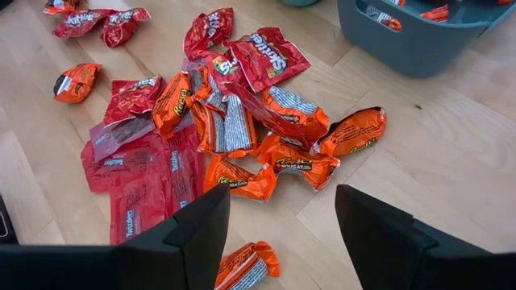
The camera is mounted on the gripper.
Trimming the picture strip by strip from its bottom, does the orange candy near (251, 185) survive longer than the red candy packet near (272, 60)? no
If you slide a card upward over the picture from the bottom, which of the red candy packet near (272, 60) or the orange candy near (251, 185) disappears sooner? the orange candy
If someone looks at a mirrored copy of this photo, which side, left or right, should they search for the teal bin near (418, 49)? left
